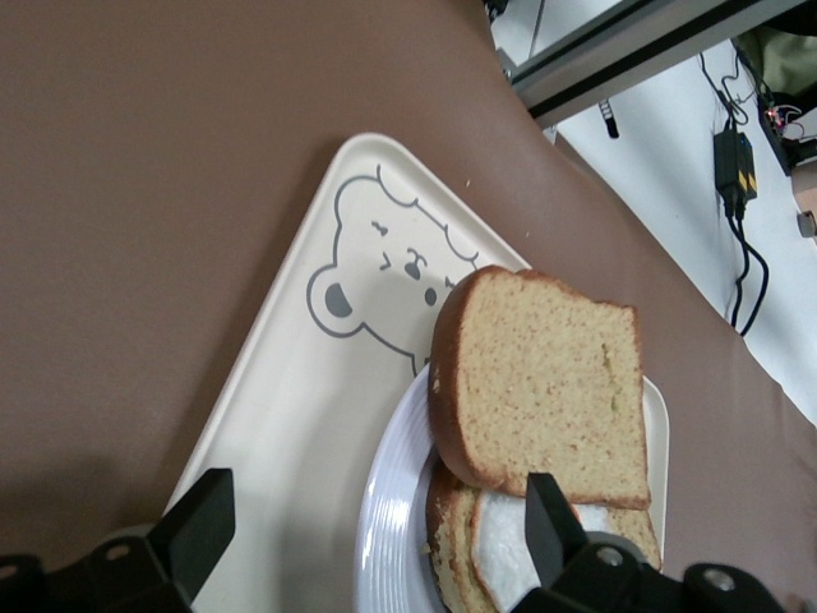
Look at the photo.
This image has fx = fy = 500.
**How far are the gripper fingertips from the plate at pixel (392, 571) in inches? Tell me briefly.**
Looks like 2.2 inches.

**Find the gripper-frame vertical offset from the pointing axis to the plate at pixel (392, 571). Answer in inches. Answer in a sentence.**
The gripper should go 1.8 inches down.

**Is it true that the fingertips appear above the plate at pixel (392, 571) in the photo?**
Yes.

